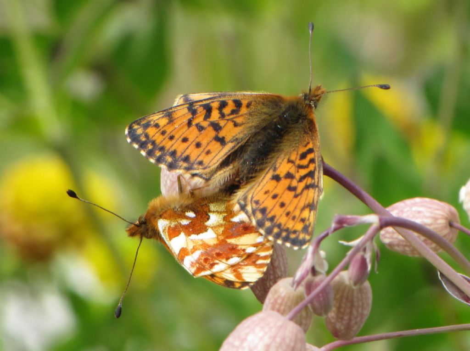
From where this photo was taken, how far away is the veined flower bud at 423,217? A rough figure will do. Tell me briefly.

That's 0.12 metres.

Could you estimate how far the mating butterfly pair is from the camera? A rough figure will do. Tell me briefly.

Depth: 0.13 metres.

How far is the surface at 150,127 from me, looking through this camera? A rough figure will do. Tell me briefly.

I'd estimate 0.13 metres.

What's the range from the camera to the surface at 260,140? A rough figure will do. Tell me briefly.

The camera is 0.13 metres from the surface at 260,140.

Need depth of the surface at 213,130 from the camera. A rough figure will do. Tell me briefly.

Close to 0.13 metres.

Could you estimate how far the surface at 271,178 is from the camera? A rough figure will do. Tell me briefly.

Somewhere near 0.12 metres.

